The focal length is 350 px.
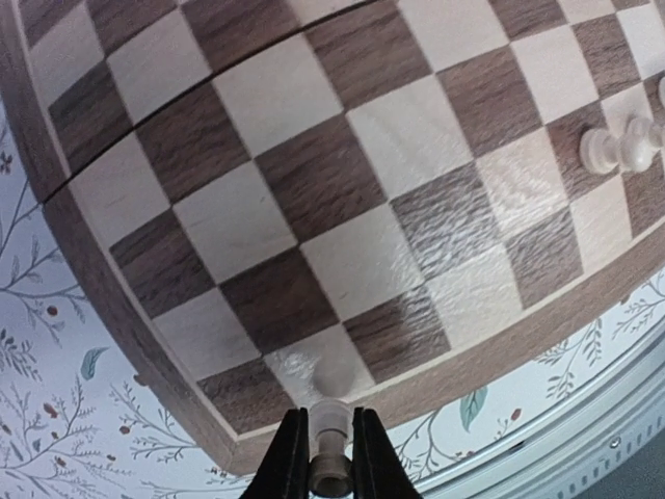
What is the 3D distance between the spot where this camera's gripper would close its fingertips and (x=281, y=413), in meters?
0.039

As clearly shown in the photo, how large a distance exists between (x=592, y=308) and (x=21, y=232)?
10.51 inches

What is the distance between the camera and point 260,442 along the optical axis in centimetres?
12.9

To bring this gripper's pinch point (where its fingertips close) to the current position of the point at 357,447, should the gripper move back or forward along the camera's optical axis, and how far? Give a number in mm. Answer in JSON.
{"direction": "back", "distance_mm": 21}

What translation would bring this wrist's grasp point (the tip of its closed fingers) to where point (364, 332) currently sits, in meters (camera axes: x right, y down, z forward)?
(0.011, -0.022, 0.023)

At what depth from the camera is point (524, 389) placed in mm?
155

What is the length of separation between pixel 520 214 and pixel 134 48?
0.459 ft

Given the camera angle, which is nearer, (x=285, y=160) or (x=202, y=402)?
(x=285, y=160)

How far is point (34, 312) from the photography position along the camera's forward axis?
142 millimetres

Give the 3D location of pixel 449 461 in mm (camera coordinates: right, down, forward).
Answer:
(67, 121, 165)

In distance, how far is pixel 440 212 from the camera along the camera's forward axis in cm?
10.7

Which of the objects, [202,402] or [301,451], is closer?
[301,451]

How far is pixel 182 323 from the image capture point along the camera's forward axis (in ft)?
0.377

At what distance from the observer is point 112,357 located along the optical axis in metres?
0.147

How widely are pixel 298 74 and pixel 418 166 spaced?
45 mm

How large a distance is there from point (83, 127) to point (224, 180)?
57 mm

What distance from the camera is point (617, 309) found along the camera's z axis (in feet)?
0.478

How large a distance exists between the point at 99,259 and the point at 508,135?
0.480ft

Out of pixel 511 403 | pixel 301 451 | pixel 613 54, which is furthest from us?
pixel 511 403

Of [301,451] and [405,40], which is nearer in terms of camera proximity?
[301,451]

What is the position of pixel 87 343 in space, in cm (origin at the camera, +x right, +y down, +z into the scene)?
(-12.2, 5.0, 14.6)

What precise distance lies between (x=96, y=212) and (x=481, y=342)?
14.6 centimetres

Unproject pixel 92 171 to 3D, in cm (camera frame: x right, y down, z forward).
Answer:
(-8.1, -2.5, 10.1)

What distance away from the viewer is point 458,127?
0.100 metres

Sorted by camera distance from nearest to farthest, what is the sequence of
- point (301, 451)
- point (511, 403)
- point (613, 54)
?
point (301, 451)
point (613, 54)
point (511, 403)

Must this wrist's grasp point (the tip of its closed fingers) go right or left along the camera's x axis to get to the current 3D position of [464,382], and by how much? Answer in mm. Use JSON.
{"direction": "right", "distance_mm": 52}

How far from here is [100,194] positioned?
0.103m
